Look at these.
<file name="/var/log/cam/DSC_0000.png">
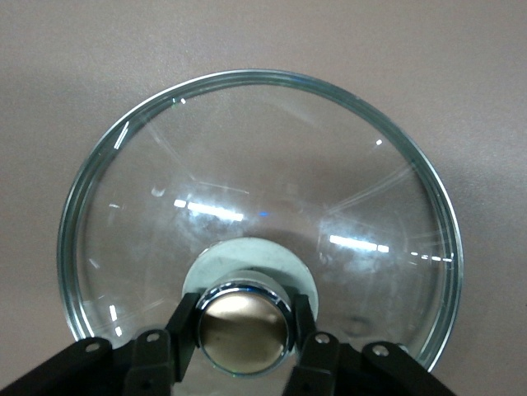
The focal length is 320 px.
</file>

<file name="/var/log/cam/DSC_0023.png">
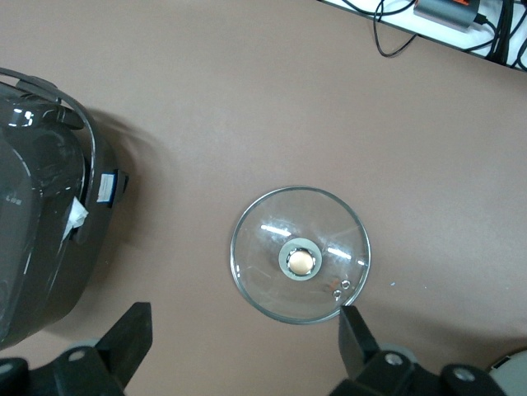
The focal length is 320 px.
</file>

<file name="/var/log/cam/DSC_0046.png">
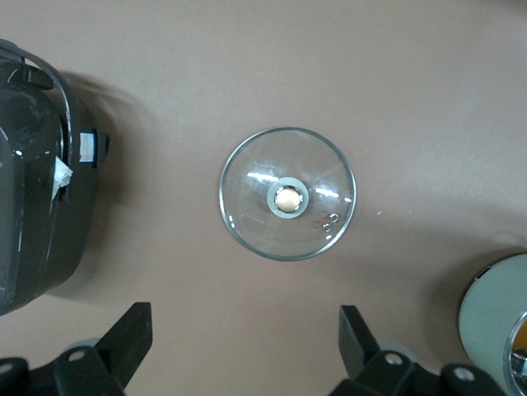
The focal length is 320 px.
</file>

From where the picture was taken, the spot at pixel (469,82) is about 53.5 cm away.
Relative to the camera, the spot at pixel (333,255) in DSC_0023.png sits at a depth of 55.5 cm.
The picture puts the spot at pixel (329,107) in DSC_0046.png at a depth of 55.1 cm.
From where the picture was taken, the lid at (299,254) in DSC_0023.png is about 49.9 cm away.
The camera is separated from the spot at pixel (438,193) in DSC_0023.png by 54.0 cm.
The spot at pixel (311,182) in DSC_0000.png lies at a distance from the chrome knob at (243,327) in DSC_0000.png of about 9.3 cm.
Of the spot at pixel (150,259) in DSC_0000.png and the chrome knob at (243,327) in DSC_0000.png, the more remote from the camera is the spot at pixel (150,259) in DSC_0000.png.
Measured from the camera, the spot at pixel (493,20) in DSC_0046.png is 52.1 cm away.
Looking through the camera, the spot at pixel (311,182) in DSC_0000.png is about 18.9 cm away.
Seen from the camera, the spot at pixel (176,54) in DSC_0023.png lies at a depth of 56.5 cm.
